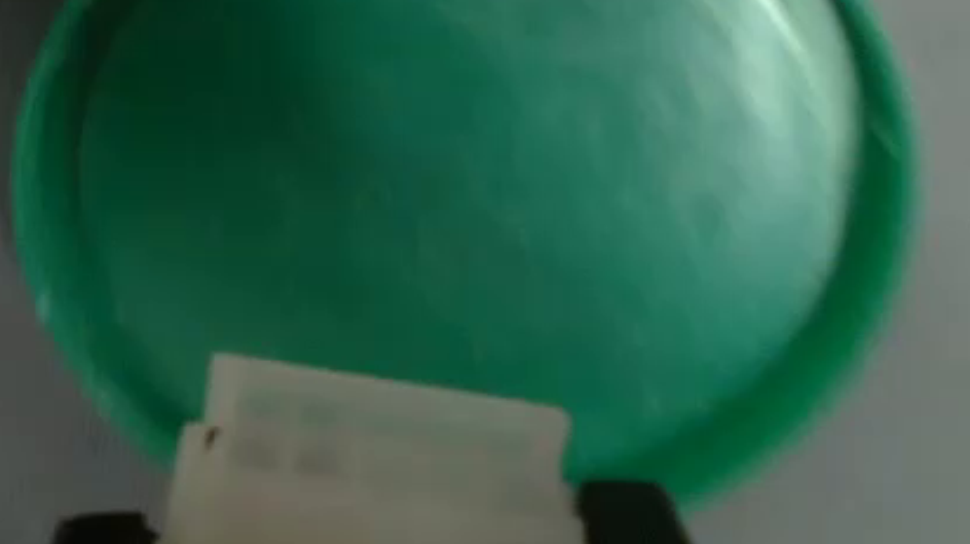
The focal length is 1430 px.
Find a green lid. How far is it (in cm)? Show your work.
Location: (464, 83)
Edge pixels: (26, 94), (909, 161)
Size in pixels = sqrt((909 - 26)^2 + (161 - 94)^2) = 886 px
True size: about 8.5 cm
Depth = focal length * true size / size in pixels = 1430 * 8.5 / 886 = 13.7 cm
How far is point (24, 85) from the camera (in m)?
0.145
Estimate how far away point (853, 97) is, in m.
0.137
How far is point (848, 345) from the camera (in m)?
0.147
